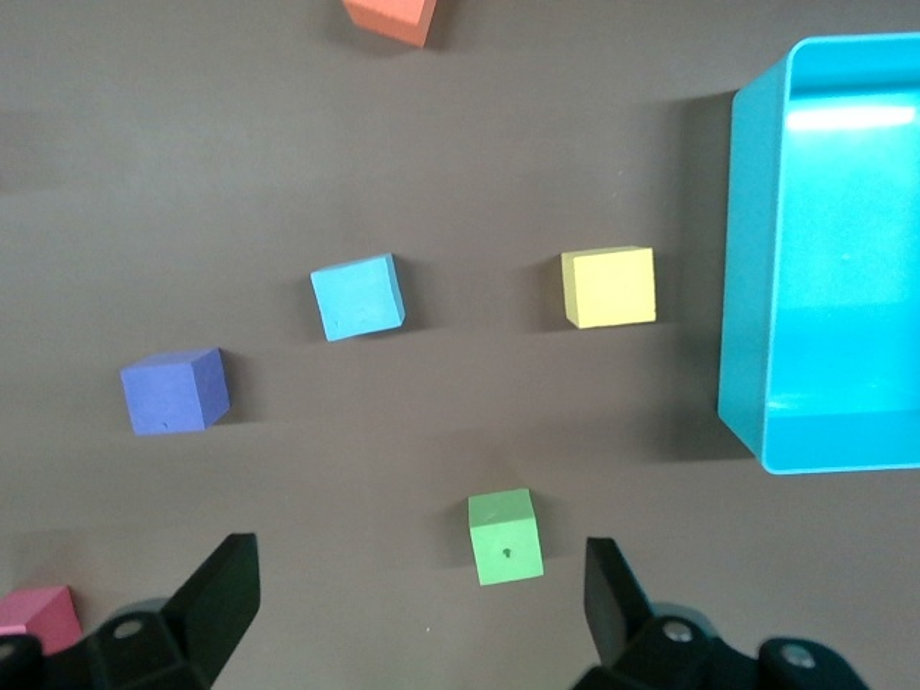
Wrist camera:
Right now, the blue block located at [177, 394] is 38.2 centimeters from the gripper tips.
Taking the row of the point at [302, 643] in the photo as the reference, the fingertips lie above it.
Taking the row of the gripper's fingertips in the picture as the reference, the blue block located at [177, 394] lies above it.
